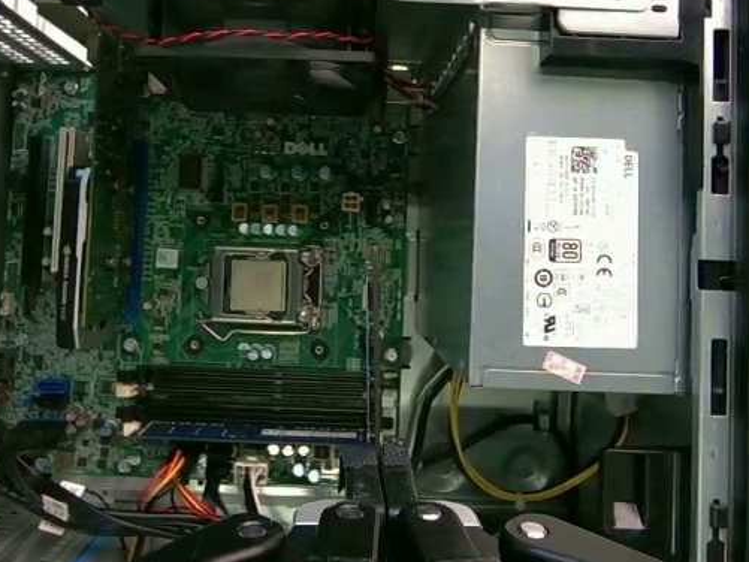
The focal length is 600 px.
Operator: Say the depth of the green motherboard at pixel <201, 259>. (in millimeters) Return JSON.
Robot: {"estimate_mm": 358}
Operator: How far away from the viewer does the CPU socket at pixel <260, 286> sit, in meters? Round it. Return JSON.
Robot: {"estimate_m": 0.35}
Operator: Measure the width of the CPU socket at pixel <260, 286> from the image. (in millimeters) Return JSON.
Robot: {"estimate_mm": 45}
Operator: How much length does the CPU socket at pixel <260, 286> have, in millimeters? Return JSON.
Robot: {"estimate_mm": 66}
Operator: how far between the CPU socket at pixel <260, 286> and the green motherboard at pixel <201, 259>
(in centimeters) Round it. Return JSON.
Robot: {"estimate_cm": 4}
